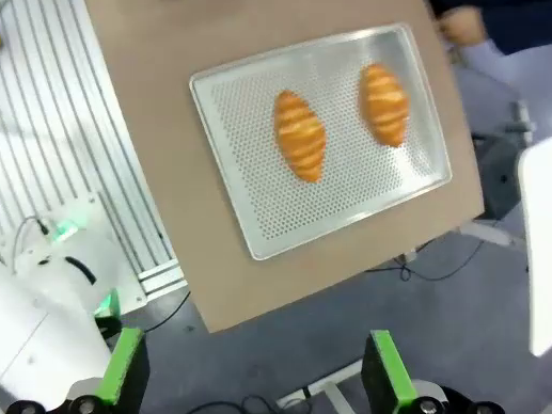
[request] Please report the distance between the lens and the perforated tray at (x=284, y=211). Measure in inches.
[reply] 24.4 inches.
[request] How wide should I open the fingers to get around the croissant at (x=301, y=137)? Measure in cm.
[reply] About 7.3 centimetres, judging by the image.
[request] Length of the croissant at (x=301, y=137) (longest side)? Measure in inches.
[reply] 4.8 inches end to end.
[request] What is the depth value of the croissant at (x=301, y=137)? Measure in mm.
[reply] About 560 millimetres.
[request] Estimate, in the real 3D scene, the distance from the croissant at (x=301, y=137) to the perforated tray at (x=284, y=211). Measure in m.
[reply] About 0.126 metres, straight-line.
